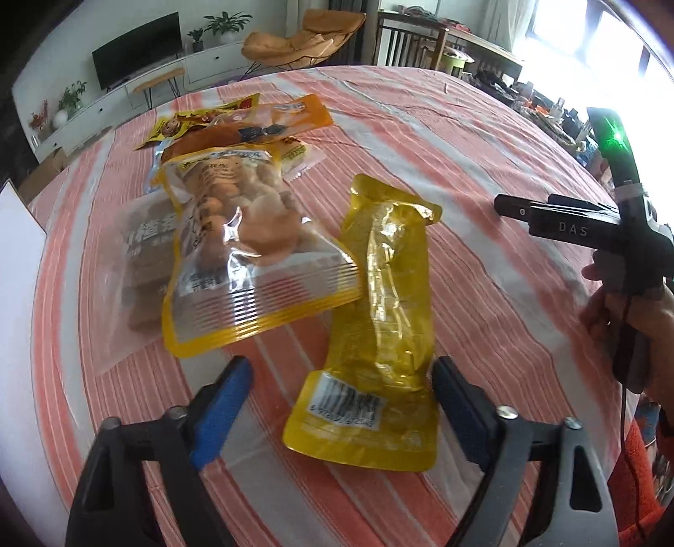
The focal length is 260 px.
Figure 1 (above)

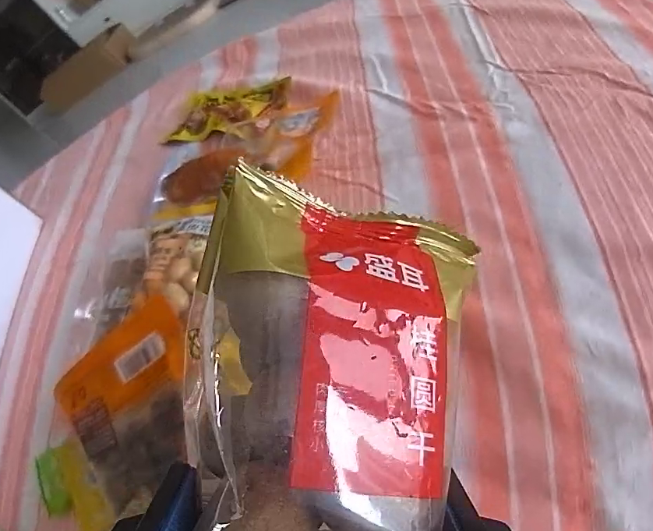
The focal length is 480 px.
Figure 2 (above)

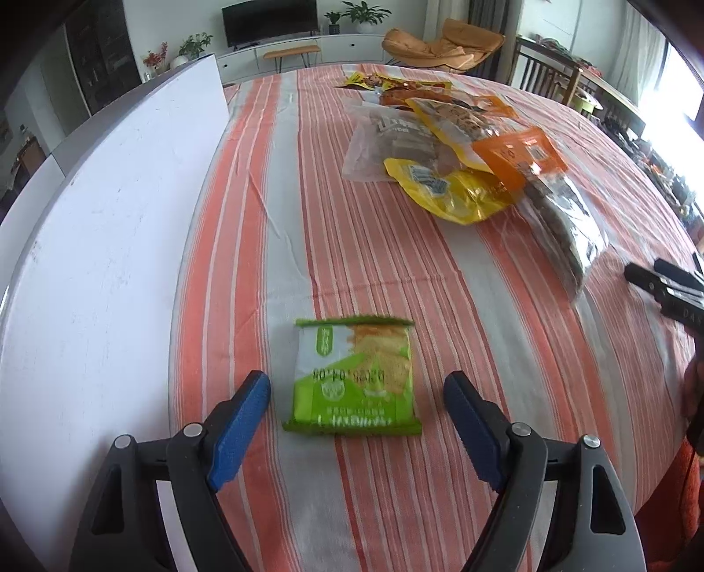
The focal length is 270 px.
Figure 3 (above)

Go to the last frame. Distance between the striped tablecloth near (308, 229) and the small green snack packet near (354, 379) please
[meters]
0.094 m
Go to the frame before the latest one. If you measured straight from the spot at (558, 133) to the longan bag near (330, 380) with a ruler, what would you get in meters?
0.228 m
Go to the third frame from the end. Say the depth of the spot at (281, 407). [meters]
0.106 m
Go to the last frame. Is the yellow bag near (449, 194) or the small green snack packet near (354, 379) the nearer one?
the small green snack packet
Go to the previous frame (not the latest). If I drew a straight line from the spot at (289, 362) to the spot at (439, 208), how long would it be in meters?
0.183 m
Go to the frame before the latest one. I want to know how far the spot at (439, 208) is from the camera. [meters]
0.251 m
